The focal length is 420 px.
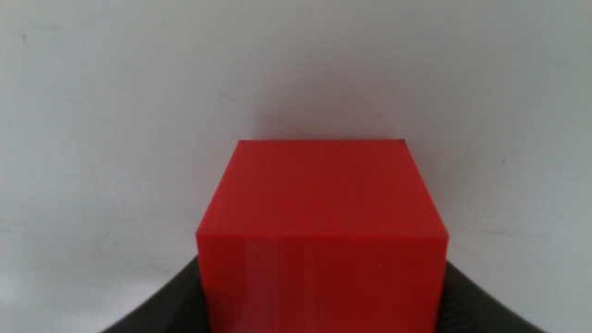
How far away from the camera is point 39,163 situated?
0.152m

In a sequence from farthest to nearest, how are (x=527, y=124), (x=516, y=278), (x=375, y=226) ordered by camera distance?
(x=516, y=278) > (x=527, y=124) > (x=375, y=226)

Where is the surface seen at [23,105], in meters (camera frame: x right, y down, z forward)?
(-0.092, -0.021, 0.142)

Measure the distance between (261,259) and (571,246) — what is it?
0.118 meters

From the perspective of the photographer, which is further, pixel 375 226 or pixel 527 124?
pixel 527 124

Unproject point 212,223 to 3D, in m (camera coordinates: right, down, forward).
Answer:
(-0.018, 0.012, 0.089)

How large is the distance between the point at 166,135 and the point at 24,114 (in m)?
0.050

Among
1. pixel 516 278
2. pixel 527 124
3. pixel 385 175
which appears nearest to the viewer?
pixel 385 175

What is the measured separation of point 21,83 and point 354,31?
109 mm

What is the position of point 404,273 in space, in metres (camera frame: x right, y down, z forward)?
(0.023, 0.022, 0.088)

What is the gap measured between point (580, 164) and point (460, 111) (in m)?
0.043

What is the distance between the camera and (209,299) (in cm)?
9.4

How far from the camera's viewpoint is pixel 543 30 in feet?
0.394

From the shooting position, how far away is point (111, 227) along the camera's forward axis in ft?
0.528

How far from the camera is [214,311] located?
0.095 m

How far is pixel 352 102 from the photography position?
0.432 feet

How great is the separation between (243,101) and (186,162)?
3.0 centimetres

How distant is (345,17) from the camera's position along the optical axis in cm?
12.2

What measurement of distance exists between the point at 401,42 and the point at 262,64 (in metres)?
0.042

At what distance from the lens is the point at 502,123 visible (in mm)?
131

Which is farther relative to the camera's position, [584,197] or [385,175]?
[584,197]

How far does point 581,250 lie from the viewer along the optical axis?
146 mm

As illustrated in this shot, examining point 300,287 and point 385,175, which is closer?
point 300,287
